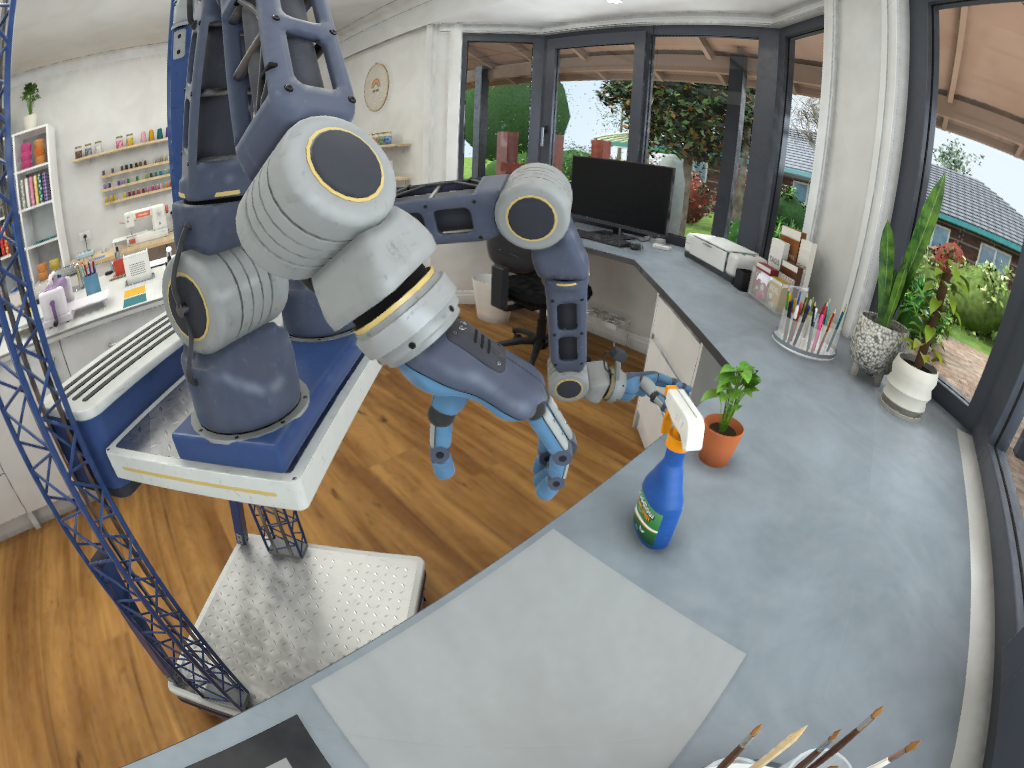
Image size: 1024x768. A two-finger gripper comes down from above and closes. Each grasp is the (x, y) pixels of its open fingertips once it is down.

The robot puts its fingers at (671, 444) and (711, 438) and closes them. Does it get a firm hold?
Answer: Yes

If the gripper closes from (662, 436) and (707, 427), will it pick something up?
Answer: Yes

